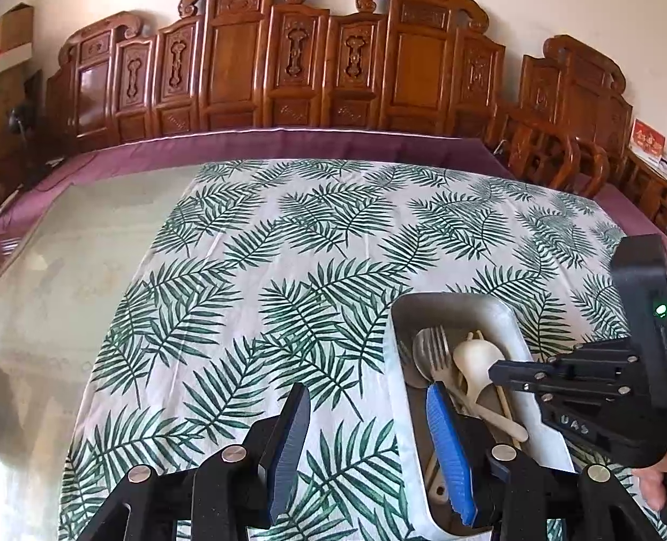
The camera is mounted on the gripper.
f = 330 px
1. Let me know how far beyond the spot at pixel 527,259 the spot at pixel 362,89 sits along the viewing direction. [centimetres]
68.0 cm
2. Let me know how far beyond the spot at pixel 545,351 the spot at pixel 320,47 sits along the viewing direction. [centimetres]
73.0 cm
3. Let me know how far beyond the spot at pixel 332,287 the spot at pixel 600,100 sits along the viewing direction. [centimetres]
64.7 cm
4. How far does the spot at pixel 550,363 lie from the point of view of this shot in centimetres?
19.1 cm
